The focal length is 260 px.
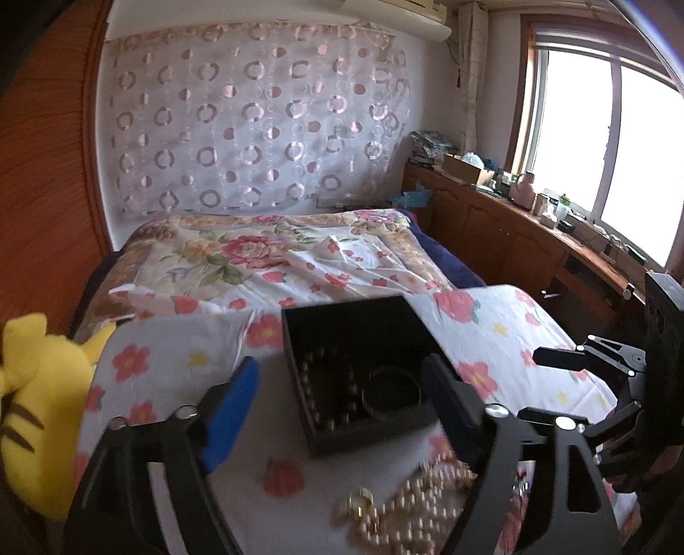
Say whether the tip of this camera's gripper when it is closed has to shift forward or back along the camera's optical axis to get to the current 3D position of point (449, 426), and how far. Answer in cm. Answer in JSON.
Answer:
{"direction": "back", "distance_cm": 5.0}

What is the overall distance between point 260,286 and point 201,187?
1.326m

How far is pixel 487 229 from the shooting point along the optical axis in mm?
1405

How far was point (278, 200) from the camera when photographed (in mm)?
1881

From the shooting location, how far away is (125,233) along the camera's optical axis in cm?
149.3

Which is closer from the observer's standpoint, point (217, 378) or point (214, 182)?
point (217, 378)

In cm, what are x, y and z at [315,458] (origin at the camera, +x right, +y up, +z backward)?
(-2.1, -13.4, -17.8)

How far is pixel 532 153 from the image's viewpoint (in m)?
1.379

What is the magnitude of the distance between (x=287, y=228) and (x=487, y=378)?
3.458 ft

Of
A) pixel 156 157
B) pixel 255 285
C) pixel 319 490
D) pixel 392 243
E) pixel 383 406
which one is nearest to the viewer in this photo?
pixel 319 490

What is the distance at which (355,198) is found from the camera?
203.8cm

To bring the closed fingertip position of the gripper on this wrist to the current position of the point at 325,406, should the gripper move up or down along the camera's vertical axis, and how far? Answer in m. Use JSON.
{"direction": "down", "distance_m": 0.065}

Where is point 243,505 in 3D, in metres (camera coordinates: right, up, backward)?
(-0.073, -0.159, -0.136)

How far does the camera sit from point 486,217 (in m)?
1.402

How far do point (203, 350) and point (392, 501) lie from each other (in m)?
0.233

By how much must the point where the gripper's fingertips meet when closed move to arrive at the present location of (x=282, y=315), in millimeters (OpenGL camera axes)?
(-53, 13, -100)

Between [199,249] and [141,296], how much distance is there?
402 mm

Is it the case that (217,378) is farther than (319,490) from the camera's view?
Yes

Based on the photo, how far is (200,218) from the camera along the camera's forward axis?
1.097 m

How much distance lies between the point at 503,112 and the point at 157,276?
233.4cm

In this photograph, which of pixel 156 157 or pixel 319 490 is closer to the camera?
pixel 319 490

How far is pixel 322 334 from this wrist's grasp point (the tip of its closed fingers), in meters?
0.130

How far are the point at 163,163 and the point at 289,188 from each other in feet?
3.253

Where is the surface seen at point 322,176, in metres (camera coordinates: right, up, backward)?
(-0.147, 0.876, -1.880)

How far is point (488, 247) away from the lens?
1424mm

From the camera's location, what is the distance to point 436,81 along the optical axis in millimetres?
1610

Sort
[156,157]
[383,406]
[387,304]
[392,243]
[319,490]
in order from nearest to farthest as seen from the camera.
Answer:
1. [319,490]
2. [383,406]
3. [387,304]
4. [392,243]
5. [156,157]
